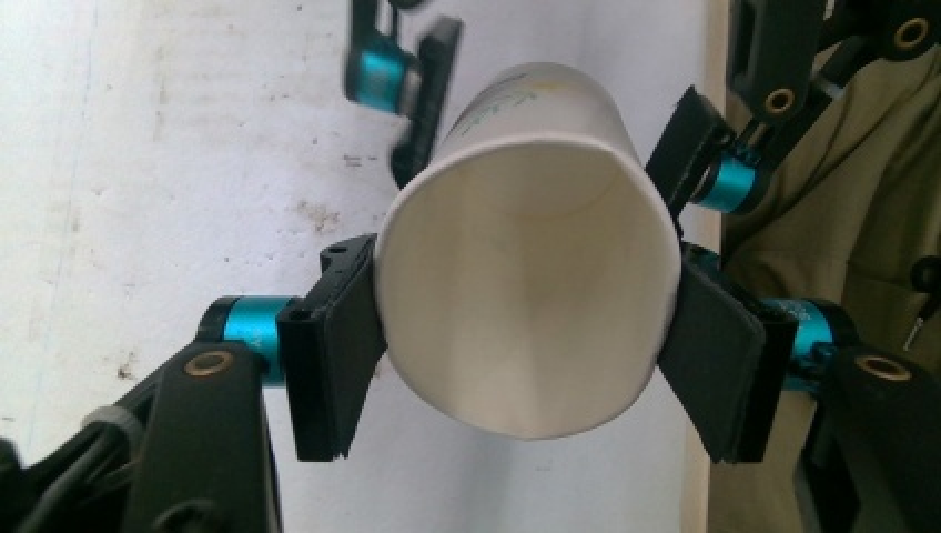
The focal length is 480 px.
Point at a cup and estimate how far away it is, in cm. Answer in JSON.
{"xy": [527, 249], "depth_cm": 14.9}
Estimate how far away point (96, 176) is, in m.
0.233
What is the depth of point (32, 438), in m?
0.224
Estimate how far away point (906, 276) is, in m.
0.283
